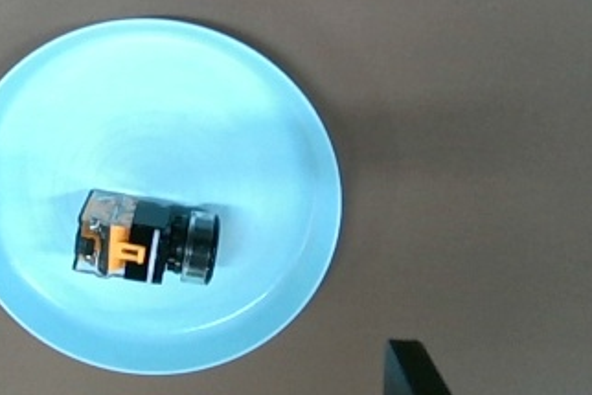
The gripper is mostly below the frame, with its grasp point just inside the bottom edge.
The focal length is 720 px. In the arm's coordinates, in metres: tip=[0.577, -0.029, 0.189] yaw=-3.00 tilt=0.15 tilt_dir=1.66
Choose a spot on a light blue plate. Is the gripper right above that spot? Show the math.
Light blue plate: at (159, 109)
Spot straight below the gripper: (200, 144)
Gap right in the picture ≈ -0.020 m
Gap up in the picture ≈ 0.018 m
Picture right, in the arm's axes = (cos(yaw), sin(yaw)) = (cos(-3.00), sin(-3.00)) = (-0.990, -0.141)
Picture up, in the arm's axes = (-sin(yaw), cos(yaw)) = (0.141, -0.990)
Move = gap right × picture right + gap up × picture up = -0.020 × (-0.990, -0.141) + 0.018 × (0.141, -0.990) = (0.022, -0.015) m
Goal = tip + move = (0.577, -0.029) + (0.022, -0.015) = (0.599, -0.044) m
Length of the move = √(0.022² + (-0.015)²) = 0.027 m
Lined up (within 0.02 m)? 0.027 ≥ 0.02, so no
